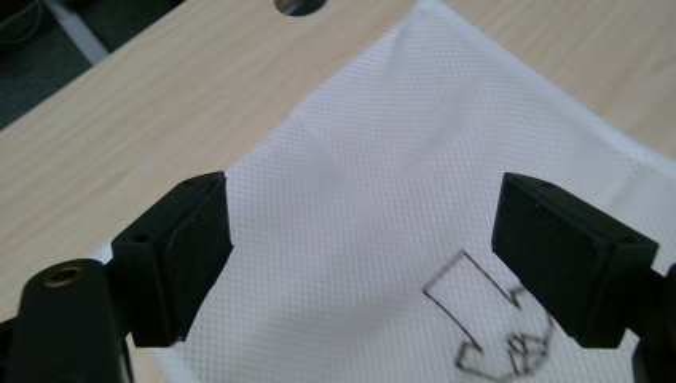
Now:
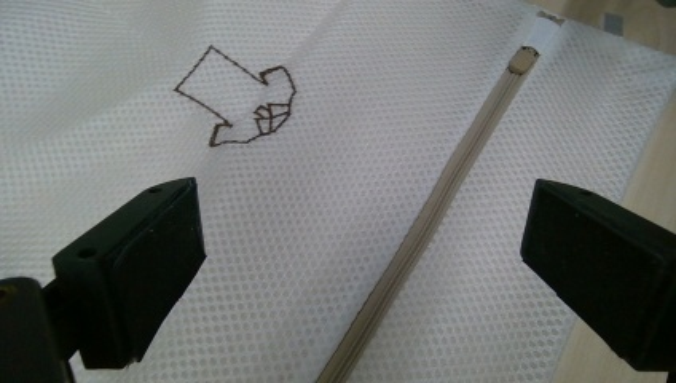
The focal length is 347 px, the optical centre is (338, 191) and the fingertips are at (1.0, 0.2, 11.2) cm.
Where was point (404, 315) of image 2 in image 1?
out of view
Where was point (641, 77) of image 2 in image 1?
out of view
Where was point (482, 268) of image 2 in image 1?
out of view
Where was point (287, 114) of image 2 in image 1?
[544, 354]
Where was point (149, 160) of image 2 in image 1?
[390, 363]
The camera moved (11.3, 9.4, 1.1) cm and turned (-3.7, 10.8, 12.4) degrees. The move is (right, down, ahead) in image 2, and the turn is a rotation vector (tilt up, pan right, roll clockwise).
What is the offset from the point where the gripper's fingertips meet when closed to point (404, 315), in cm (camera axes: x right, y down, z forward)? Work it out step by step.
Same point in image 1: out of view, so can't triangulate
Estimated depth ≈ 16.0 cm
Right of the camera = (x − centre x) × depth ÷ focal length = (404 − 338) × 16.0 ÷ 347 = 3.0 cm
Down from the camera = (y − centre y) × depth ÷ focal length = (315 − 191) × 16.0 ÷ 347 = 5.7 cm
Offset = (right, down, depth) − fingertips = (3.0, 5.7, 16.0) − (1.0, 0.2, 11.2) = (2.0, 5.5, 4.8) cm
Is that point where the fingertips would close? no
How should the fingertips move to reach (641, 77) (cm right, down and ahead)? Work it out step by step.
Same point in image 1: out of view, so can't triangulate
Estimated depth ≈ 20.4 cm
Right of the camera ≈ 18.0 cm
Down from the camera ≈ -6.8 cm
Offset = (right, down, depth) − fingertips = (18.0, -6.8, 20.4) − (1.0, 0.2, 11.2) = (17.0, -7.0, 9.2) cm
Is that point where the fingertips would close? no
